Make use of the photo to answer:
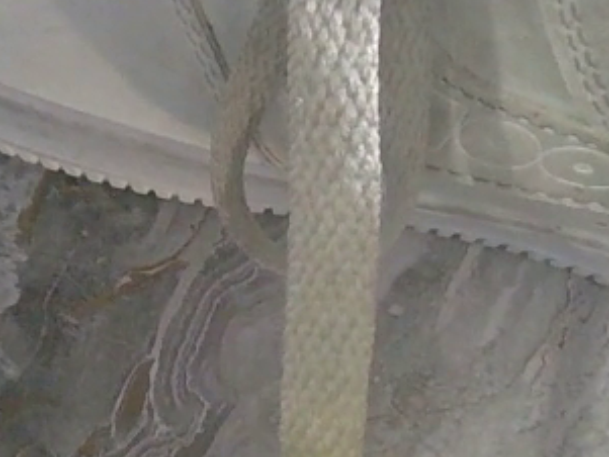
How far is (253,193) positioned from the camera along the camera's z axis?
14.6 cm

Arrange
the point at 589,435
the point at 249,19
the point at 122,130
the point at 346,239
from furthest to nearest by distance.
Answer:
the point at 589,435 → the point at 122,130 → the point at 249,19 → the point at 346,239

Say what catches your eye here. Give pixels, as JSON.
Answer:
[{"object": "taut lace", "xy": [334, 199]}]

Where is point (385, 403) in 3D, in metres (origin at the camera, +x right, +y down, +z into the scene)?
(0.017, 0.036, 0.161)

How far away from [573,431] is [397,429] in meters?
0.036

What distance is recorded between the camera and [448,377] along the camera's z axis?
161 millimetres

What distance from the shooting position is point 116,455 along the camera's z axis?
0.161 m

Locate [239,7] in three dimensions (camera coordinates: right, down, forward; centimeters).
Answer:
(-0.9, -3.0, 11.0)

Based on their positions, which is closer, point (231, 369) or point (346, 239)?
point (346, 239)

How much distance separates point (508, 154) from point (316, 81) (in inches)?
1.65

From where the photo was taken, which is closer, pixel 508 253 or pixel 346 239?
pixel 346 239

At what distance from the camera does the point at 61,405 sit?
6.43 inches

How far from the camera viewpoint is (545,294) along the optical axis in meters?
0.163

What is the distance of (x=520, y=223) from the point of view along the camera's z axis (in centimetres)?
13.6

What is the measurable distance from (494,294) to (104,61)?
8.9cm

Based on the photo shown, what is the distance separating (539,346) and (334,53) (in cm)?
10.9

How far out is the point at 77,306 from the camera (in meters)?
0.166

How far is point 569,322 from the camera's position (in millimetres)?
162
